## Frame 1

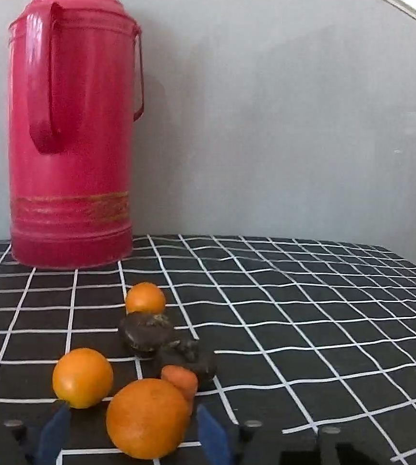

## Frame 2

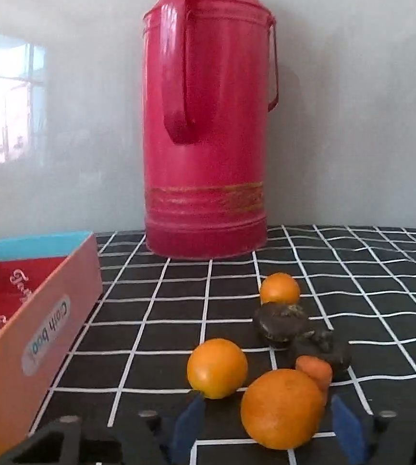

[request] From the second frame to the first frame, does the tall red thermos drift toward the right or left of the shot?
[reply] left
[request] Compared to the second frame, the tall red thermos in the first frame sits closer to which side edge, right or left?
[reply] left
